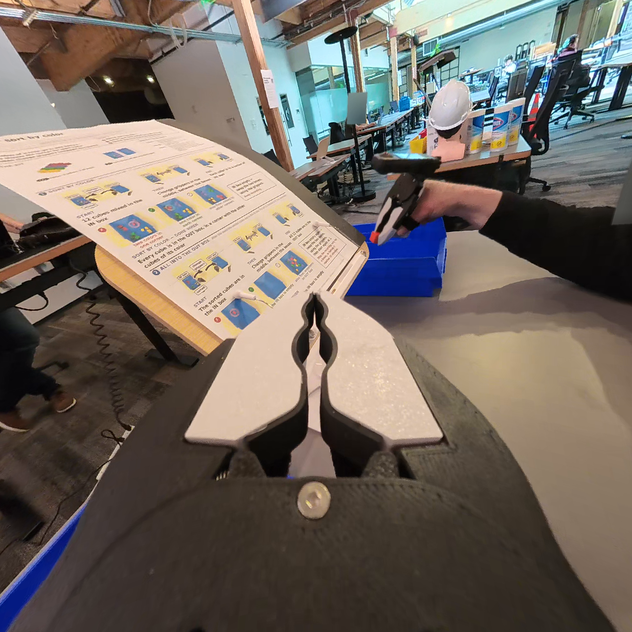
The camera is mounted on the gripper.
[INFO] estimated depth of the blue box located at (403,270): 0.54 m
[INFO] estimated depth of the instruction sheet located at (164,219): 0.30 m
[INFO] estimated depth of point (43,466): 1.52 m
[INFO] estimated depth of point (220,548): 0.04 m
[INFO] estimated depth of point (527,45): 4.91 m
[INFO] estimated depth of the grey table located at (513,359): 0.40 m
